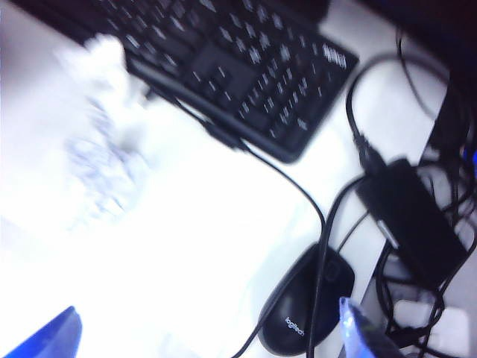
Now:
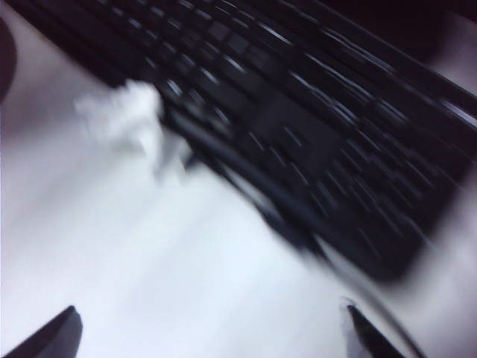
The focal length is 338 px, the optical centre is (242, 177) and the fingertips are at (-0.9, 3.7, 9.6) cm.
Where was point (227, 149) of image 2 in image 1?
[175, 83]
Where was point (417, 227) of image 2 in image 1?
[307, 127]
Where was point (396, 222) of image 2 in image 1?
[294, 125]
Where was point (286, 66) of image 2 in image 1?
[214, 24]
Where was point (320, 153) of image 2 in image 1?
[242, 83]
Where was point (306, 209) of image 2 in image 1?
[235, 121]
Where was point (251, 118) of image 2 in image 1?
[191, 61]
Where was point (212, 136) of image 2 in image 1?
[164, 74]
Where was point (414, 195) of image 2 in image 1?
[304, 107]
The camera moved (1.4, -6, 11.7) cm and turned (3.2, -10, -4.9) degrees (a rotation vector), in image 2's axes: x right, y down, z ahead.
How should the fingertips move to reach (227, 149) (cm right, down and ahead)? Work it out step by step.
Match in image 1: (175, 83)
Lens distortion: small
Without the rotation = (175, 83) rotated by (-3.2, 10, 4.9) degrees = (242, 102)
Shift in y = 102 - 149 = -47 px
Pixels from centre = 102 - 177 = -75 px
Depth = (focal length × move down - pixels from centre × move ahead) / shift = (338 × (-6) - (-75) × 11.7) / (-47) = (-2028 - (-877.5)) / (-47) = -1150.5 / (-47) = 24.5 cm
Right of the camera = (x - centre x) × depth / focal length = (227 - 242) × 24.5 / 338 = -1.1 cm
Down from the camera = (y - centre y) × depth / focal length = (149 - 177) × 24.5 / 338 = -2.0 cm
From the fingertips = (right, down, depth) - fingertips = (-1.1, -2.0, 24.5) - (-0.9, 3.7, 9.6) = (-0.2, -5.7, 14.9) cm
Would closing now pinch that exact spot? no
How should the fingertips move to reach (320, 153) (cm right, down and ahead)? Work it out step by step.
Match in image 1: (242, 83)
Lens distortion: small
Without the rotation = (242, 83) rotated by (-3.2, 10, 4.9) degrees = (308, 105)
Shift in y = 105 - 153 = -48 px
Pixels from centre = 105 - 177 = -72 px
Depth = (focal length × move down - pixels from centre × move ahead) / shift = (338 × (-6) - (-72) × 11.7) / (-48) = (-2028 - (-842.4)) / (-48) = -1185.6 / (-48) = 24.7 cm
Right of the camera = (x - centre x) × depth / focal length = (320 - 242) × 24.7 / 338 = 5.7 cm
Down from the camera = (y - centre y) × depth / focal length = (153 - 177) × 24.7 / 338 = -1.8 cm
From the fingertips = (right, down, depth) - fingertips = (5.7, -1.8, 24.7) - (-0.9, 3.7, 9.6) = (6.6, -5.5, 15.1) cm
Would closing now pinch that exact spot? no
